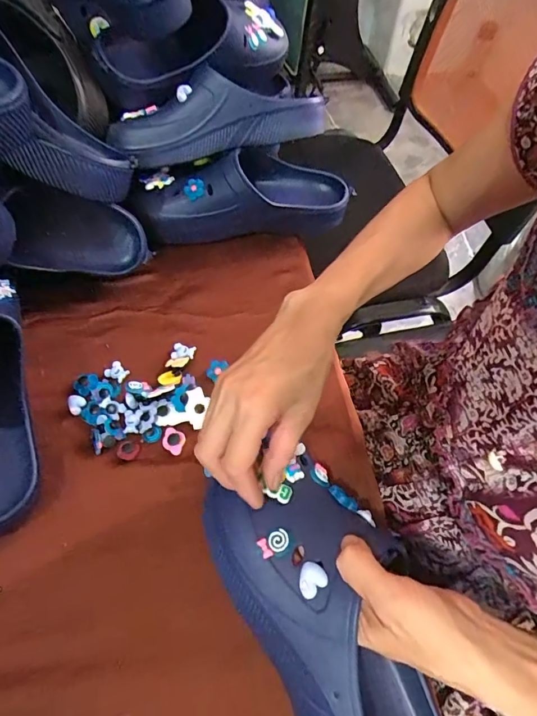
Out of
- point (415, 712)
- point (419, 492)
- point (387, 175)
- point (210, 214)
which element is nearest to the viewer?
point (415, 712)

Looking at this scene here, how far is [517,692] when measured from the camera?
0.730ft

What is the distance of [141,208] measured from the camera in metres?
0.53

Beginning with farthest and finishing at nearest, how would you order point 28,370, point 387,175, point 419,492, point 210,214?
point 387,175 → point 210,214 → point 28,370 → point 419,492

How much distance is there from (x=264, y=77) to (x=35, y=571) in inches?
25.43

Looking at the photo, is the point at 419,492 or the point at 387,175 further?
the point at 387,175

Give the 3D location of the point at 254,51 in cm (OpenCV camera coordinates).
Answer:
(-1.8, -38.3, 53.1)

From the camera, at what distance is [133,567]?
0.37 metres

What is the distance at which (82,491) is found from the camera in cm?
39.3

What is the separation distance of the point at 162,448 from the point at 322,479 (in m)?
0.17

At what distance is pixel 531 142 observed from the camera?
0.28 m

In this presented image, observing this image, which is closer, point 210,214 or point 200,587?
point 200,587

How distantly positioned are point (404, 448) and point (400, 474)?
2.6cm

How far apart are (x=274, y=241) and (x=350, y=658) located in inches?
17.74

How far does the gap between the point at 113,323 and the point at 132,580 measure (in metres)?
0.28

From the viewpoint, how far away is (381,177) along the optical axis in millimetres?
1042

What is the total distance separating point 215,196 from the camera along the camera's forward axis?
1.694 ft

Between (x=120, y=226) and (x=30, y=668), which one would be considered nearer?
(x=30, y=668)

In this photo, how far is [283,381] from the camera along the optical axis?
0.27 metres

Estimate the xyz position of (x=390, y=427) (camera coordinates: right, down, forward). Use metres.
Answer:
(0.131, 0.074, 0.455)

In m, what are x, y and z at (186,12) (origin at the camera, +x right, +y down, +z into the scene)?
(-0.092, -0.385, 0.473)

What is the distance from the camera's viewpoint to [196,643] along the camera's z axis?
0.35 meters

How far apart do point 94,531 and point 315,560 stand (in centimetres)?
21.6
